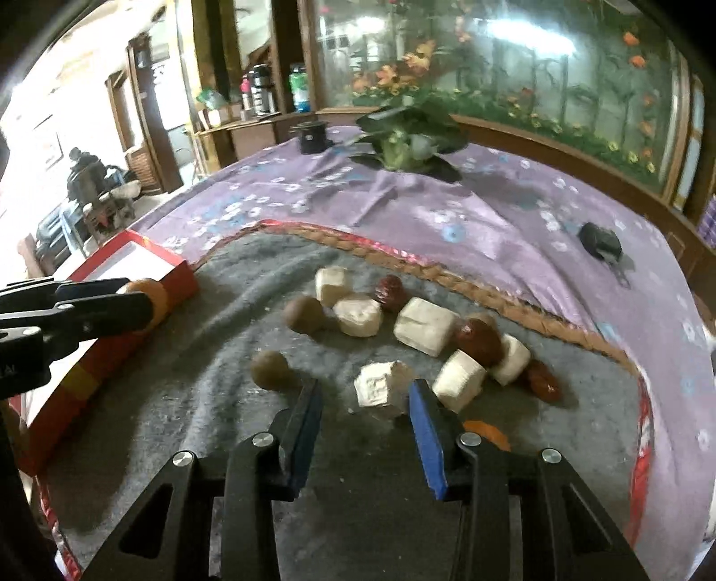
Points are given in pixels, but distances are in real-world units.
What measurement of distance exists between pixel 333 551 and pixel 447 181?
15.41 inches

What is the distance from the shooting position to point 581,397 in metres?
0.123

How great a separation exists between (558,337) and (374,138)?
1.087 ft

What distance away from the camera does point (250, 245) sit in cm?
23.2

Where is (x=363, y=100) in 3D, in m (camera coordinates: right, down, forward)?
(0.010, -1.080, 1.059)

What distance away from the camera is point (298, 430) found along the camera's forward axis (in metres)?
0.082

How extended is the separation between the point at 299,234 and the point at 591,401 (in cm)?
26.0

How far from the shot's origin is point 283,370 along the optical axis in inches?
5.56

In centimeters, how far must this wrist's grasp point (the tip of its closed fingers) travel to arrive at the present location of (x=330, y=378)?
2.8

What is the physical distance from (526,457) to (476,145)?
1.959ft

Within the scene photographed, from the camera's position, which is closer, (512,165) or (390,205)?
(390,205)

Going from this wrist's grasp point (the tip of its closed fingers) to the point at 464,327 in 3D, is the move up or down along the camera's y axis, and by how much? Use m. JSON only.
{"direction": "up", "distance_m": 0.032}

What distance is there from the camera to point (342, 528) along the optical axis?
9.8 cm

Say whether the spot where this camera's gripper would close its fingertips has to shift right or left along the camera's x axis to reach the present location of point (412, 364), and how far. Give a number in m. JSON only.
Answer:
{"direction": "right", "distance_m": 0.028}

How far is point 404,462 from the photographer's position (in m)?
0.118

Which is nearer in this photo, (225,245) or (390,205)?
(225,245)

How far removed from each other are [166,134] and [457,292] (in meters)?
4.046

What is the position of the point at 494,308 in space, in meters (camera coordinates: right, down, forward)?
(0.089, -0.006, 0.169)

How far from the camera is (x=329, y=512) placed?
104 millimetres

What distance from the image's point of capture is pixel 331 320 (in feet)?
0.561

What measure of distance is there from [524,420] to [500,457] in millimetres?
78

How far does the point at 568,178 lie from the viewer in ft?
1.228

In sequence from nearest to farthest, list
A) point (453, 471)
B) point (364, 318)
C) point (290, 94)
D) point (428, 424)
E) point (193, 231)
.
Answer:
point (453, 471)
point (428, 424)
point (364, 318)
point (193, 231)
point (290, 94)

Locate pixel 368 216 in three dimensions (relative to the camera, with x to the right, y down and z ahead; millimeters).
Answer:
(8, -103, 267)

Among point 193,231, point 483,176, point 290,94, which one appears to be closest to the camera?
point 193,231

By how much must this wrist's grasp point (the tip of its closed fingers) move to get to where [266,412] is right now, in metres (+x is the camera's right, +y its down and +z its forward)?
(-0.053, 0.015, 0.009)

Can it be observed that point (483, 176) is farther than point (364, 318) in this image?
Yes
